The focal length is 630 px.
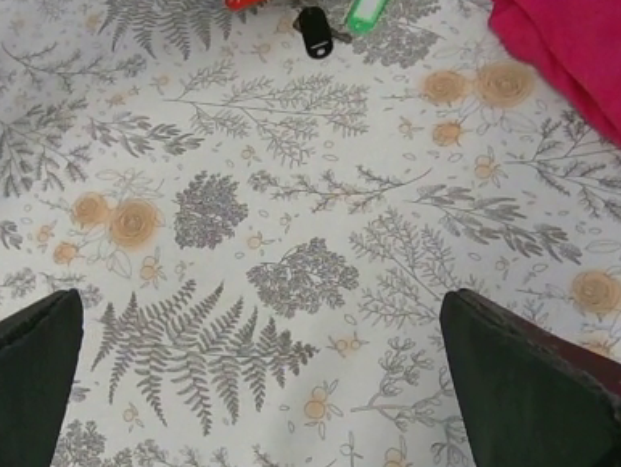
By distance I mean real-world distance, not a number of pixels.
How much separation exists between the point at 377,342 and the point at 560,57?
0.751ft

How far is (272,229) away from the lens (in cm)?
44.5

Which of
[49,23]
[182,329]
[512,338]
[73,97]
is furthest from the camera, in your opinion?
[49,23]

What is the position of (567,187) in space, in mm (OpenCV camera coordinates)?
(166, -30, 420)

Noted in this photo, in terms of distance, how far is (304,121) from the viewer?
0.47 meters

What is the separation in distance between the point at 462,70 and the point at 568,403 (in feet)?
1.34

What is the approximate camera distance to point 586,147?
42.8 centimetres

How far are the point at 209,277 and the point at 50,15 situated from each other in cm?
31.7

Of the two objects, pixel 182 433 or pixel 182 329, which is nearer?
pixel 182 433

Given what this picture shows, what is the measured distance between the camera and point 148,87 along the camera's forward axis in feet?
1.68

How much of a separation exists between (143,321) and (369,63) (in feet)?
0.83

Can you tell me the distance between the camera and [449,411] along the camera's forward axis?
0.38 metres

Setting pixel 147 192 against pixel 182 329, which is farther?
pixel 147 192

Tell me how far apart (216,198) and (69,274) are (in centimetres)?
12.4

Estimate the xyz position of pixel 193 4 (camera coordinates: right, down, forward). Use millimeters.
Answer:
(-102, -200, 539)

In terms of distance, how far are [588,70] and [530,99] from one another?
0.133ft

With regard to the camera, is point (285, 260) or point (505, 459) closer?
point (505, 459)

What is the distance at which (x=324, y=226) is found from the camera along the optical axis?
440mm

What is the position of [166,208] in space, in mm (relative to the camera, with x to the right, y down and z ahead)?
(-108, -19, 466)

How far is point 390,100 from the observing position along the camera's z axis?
18.41 inches

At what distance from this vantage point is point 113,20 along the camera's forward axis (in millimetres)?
550

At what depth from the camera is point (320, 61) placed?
1.613ft

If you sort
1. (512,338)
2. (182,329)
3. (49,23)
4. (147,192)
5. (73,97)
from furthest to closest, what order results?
(49,23) > (73,97) > (147,192) > (182,329) > (512,338)
